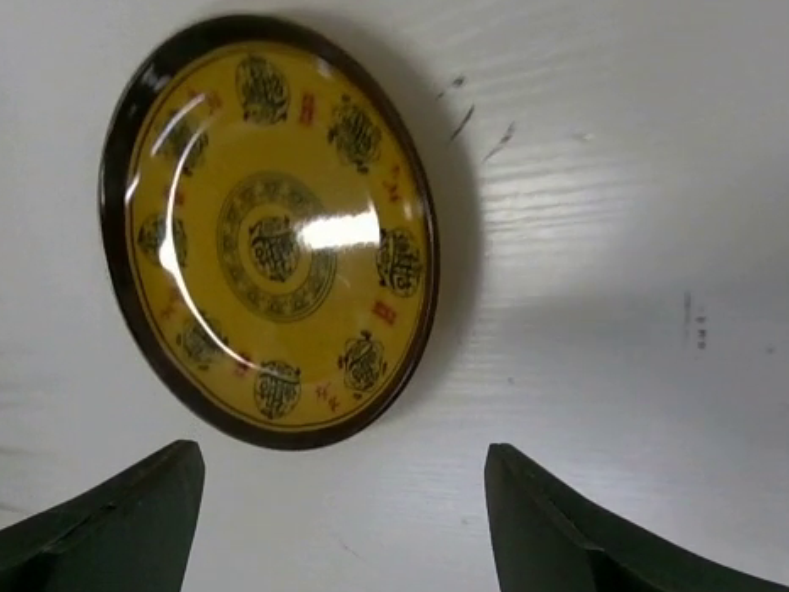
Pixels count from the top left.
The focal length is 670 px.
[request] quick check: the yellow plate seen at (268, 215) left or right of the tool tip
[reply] That's left.
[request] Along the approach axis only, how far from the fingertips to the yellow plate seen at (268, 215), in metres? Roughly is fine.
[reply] Around 0.12m to go.
